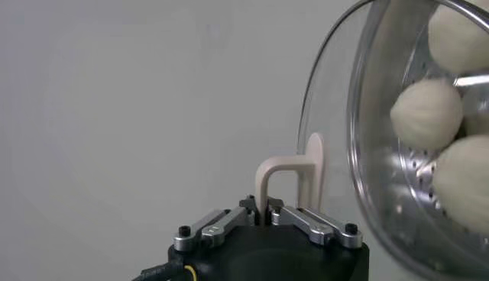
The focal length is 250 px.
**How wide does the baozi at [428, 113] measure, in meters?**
About 0.067 meters

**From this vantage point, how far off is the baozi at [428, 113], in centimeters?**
About 25.7 centimeters

